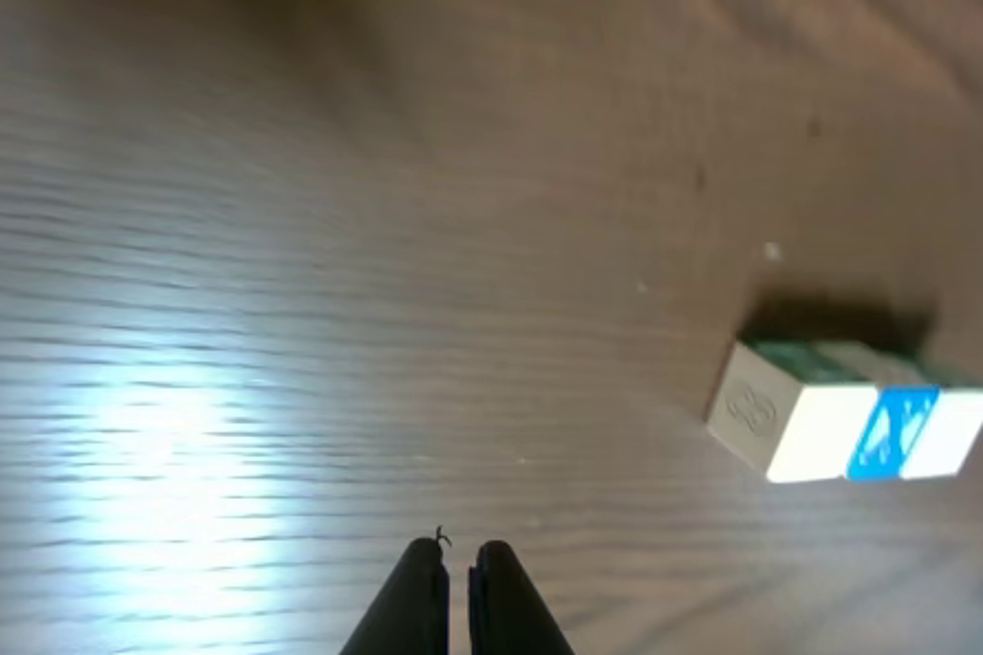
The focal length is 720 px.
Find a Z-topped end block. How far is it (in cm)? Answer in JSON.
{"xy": [834, 409], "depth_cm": 19.7}
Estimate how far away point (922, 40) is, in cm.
19.5
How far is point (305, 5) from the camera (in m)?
0.13
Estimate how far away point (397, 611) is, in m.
0.07
